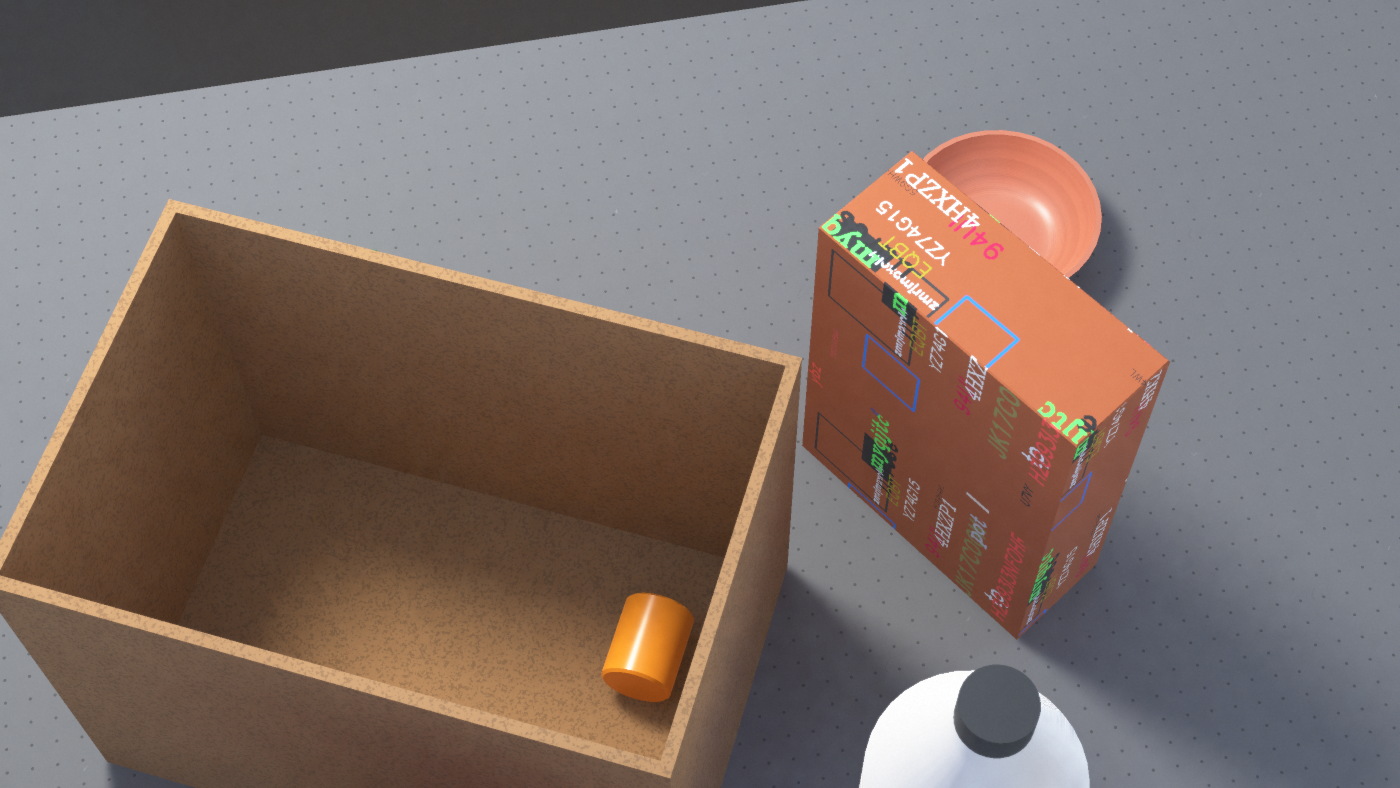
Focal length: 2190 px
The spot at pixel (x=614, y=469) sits 43.3 inches from the camera.
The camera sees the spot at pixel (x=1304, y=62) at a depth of 51.6 inches.
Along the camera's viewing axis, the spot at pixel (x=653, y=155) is 50.5 inches out.
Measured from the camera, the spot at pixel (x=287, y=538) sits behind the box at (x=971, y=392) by 6.8 inches.
